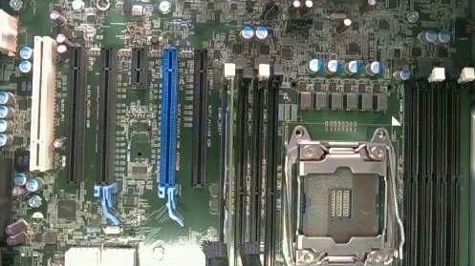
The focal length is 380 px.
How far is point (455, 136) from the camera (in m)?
0.255
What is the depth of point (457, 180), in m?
0.254
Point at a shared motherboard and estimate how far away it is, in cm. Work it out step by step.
Position in the image: (172, 122)
Endpoints: (11, 156), (467, 158)
Apparent size = √((467 − 11)² + (158 − 156)²) = 456 px
Real size ≈ 30.7 cm
Depth = focal length × real size / apparent size = 380 × 30.7 / 456 = 25.6 cm
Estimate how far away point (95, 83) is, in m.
0.253
